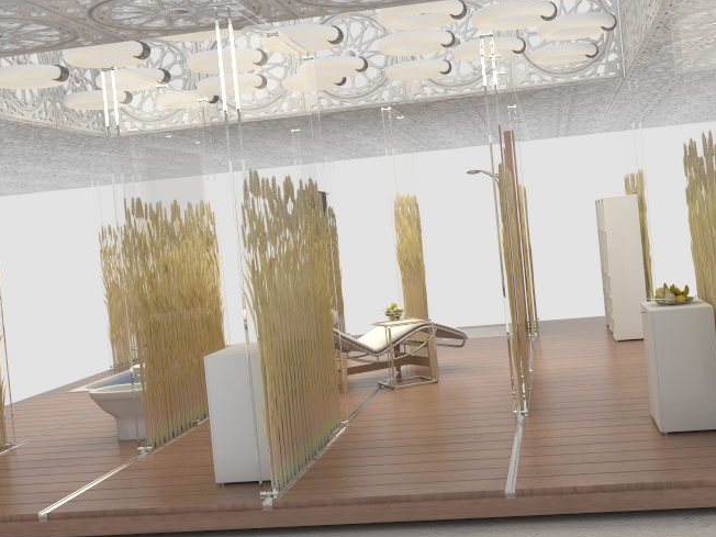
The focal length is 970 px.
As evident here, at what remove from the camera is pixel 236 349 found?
5704 millimetres

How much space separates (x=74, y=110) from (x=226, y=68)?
664 cm

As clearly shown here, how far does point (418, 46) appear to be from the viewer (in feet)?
30.3

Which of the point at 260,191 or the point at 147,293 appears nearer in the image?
the point at 260,191

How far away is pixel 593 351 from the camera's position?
30.4 feet

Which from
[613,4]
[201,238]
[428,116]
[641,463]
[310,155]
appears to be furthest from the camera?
[428,116]

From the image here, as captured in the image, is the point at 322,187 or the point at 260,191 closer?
the point at 260,191

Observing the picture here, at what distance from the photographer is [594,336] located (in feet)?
34.2

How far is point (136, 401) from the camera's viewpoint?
21.8 feet

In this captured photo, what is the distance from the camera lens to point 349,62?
9.65 meters

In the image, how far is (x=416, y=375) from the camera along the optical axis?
29.3ft

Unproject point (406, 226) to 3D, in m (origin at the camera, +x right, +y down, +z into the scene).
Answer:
(0.52, -0.45, 10.38)

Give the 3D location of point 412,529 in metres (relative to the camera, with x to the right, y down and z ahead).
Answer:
(0.27, 1.30, 4.89)

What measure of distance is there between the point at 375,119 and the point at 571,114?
11.1ft

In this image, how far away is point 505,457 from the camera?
5488mm

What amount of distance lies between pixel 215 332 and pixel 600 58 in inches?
218

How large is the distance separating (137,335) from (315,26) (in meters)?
3.09

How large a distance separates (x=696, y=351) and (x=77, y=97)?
23.9 ft

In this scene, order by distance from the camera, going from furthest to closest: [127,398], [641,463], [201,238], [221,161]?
[221,161]
[201,238]
[127,398]
[641,463]

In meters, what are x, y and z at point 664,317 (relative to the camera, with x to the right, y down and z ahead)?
(1.78, 0.29, 5.59)

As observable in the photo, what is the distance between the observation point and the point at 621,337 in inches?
386

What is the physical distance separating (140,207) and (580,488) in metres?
3.60

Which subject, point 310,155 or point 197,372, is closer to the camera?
point 310,155
